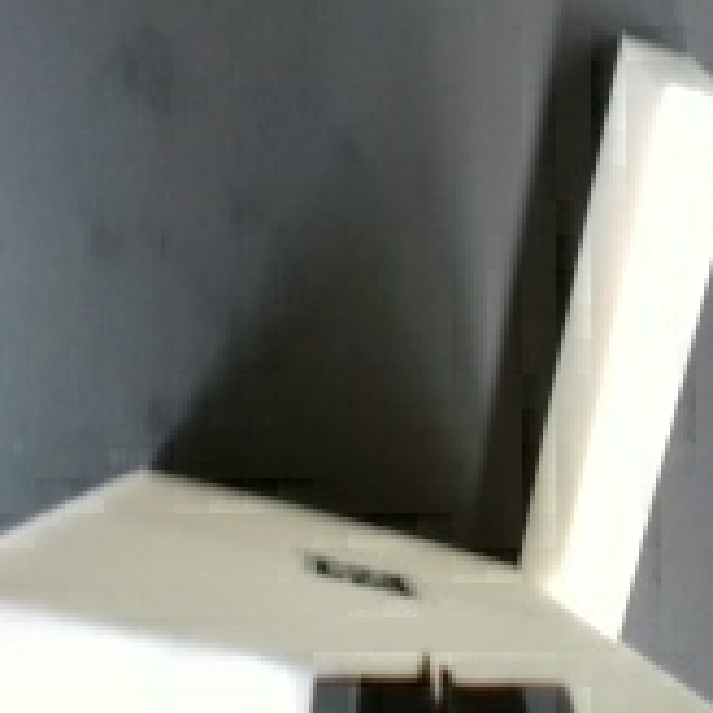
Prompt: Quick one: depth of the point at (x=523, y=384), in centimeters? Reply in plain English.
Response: Seen from the camera, the point at (x=523, y=384) lies at a depth of 20.9 centimeters.

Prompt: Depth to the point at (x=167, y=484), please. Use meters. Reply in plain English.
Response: In camera coordinates, the point at (x=167, y=484) has a depth of 0.156 meters.

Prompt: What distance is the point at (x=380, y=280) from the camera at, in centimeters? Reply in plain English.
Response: Along the camera's viewing axis, the point at (x=380, y=280) is 19.9 centimeters out.

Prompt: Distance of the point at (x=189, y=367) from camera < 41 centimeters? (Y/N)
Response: Y.

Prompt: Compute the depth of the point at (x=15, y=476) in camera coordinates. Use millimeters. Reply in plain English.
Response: The point at (x=15, y=476) has a depth from the camera of 214 millimeters.

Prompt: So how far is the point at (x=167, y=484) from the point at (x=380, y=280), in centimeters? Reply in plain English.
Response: A string stretched from the point at (x=167, y=484) to the point at (x=380, y=280) would measure 7.2 centimeters.

